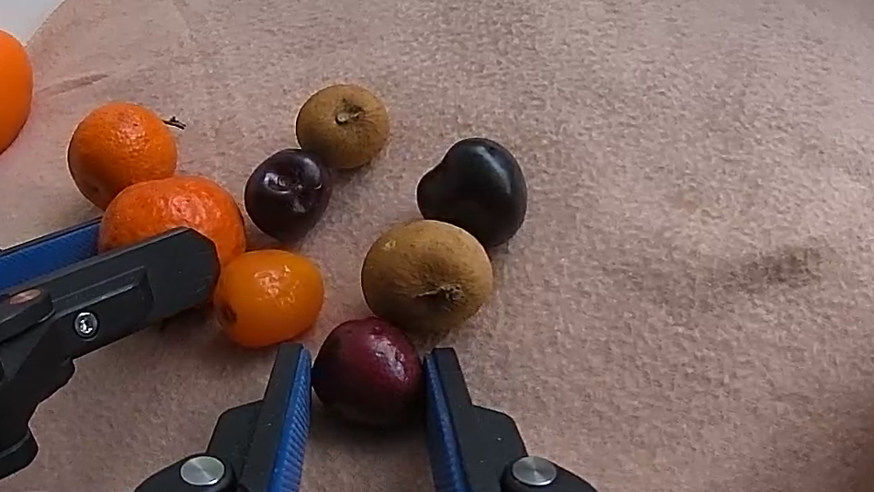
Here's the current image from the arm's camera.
[request] If the robot must leave behind whichever item appears nearer the top of the photo, which of the big orange at (179, 201) or the small orange at (271, 292) does it take?
1) the small orange
2) the big orange
[reply] 1) the small orange
[request] Bucketing x into two bins where bin 0 is the right half, which does the small orange at (271, 292) fall in, column 1 or column 0?
1) column 1
2) column 0
[reply] 1) column 1
